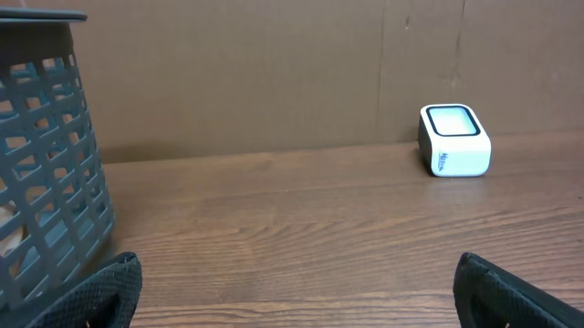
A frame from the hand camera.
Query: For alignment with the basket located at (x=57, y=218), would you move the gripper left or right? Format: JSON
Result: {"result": "left"}
